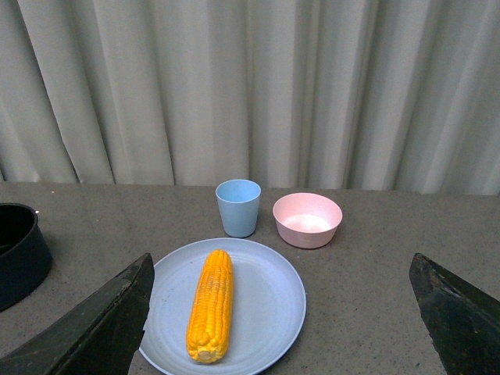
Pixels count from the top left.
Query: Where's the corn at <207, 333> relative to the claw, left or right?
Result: Left.
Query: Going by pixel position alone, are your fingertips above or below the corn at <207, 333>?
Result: Above.
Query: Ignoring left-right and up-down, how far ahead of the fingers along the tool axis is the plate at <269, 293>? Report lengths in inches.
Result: Around 9 inches.
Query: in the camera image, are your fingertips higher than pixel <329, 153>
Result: No.
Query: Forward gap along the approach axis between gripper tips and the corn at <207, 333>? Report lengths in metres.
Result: Around 0.14 metres.
